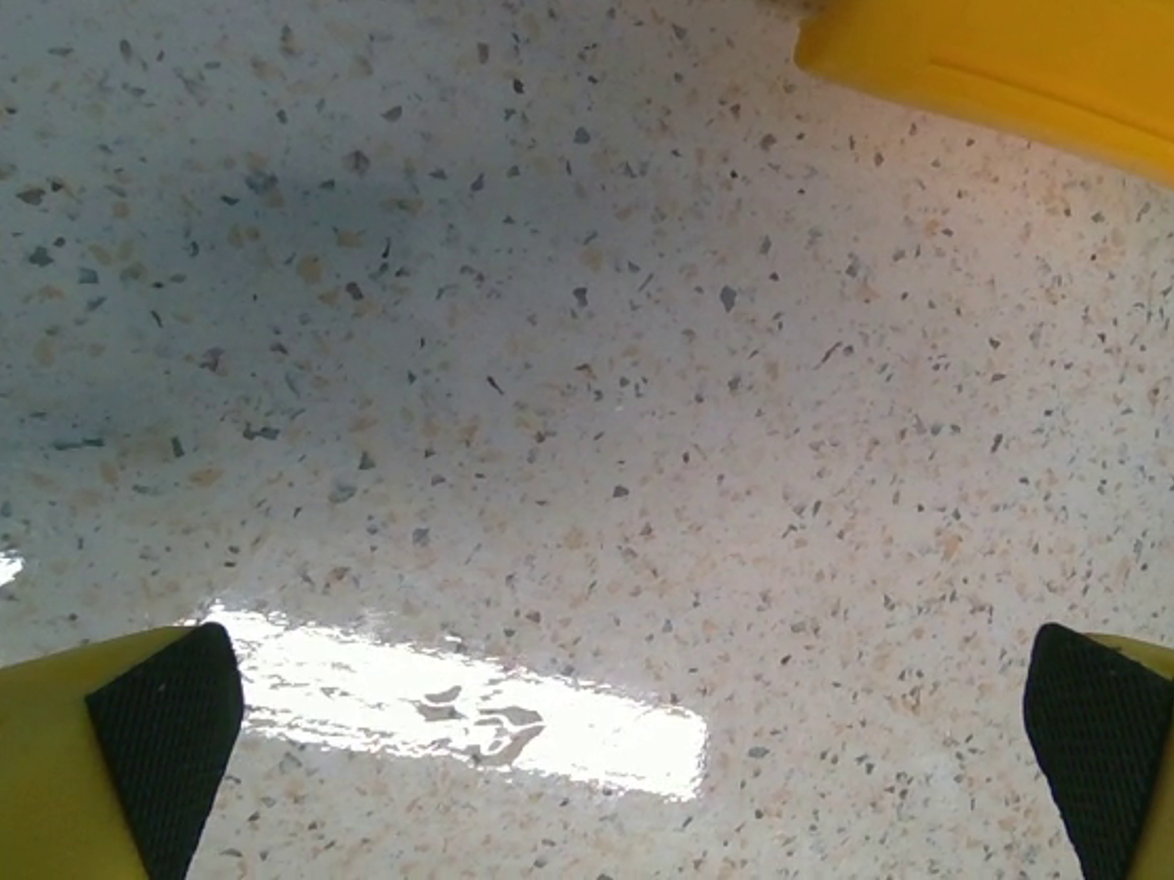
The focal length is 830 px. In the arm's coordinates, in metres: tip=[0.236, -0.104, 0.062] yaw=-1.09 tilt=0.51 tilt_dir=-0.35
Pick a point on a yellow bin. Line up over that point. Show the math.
Yellow bin: pixel (1003, 13)
Where the gripper would land: (517, 531)
Gap right in the image ~ 0.064 m
Gap up in the image ~ 0.082 m
Image right, in the arm's axes = (cos(yaw), sin(yaw)) = (cos(-1.09), sin(-1.09)) = (0.462, -0.887)
Image up, in the arm's axes = (-sin(yaw), cos(yaw)) = (0.887, 0.462)
Move = gap right * image right + gap up * image up = 0.064 * (0.462, -0.887) + 0.082 * (0.887, 0.462) = (0.102, -0.019) m
Goal = tip + move = (0.236, -0.104) + (0.102, -0.019) = (0.338, -0.123) m
Distance to move = sqrt(0.102**2 + (-0.019)**2) = 0.104 m
Lined up to begin with (within 0.02 m)? 0.104 >= 0.02, so no
